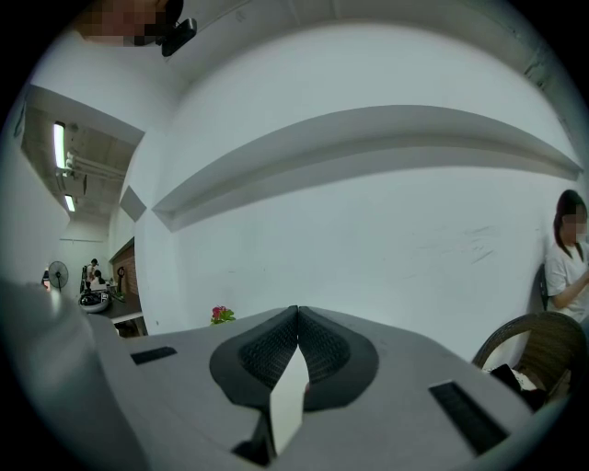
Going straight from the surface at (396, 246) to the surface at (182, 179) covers 932 mm.
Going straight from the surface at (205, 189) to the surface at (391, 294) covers 957 mm.
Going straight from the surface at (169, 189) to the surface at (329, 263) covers 866 mm.
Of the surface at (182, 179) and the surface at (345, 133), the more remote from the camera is the surface at (182, 179).
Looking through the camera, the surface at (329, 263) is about 469 mm away.
